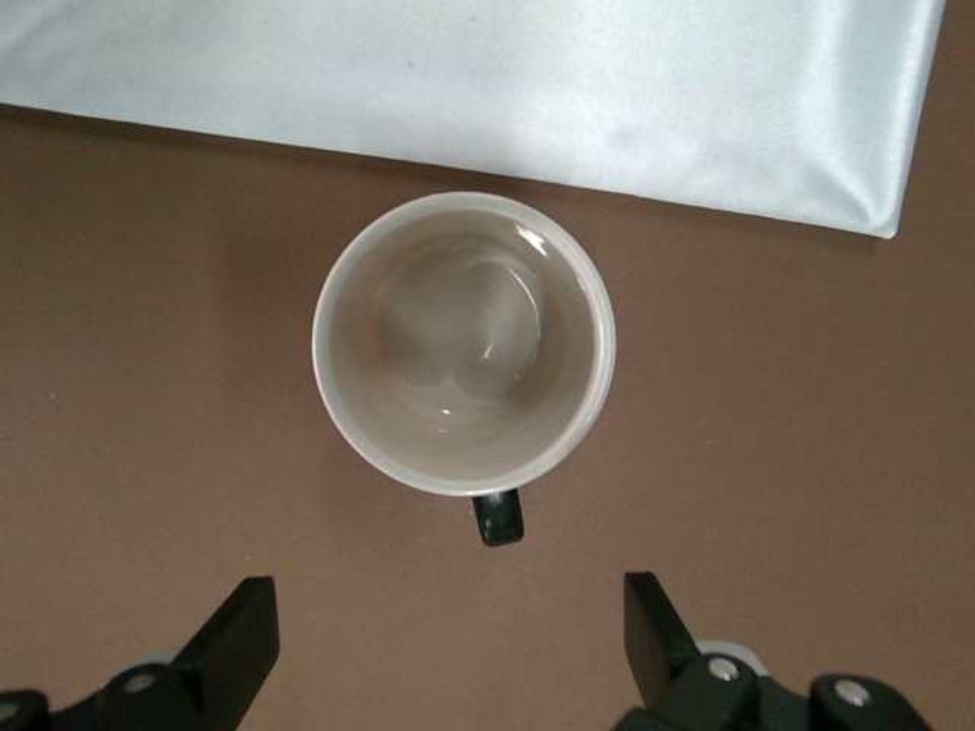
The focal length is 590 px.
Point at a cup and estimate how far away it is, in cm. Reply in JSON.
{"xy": [465, 331], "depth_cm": 27.1}
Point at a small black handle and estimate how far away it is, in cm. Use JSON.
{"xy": [498, 510], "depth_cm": 21.2}
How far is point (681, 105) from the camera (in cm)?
26.3
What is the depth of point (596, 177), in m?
0.27
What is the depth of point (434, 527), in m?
0.28
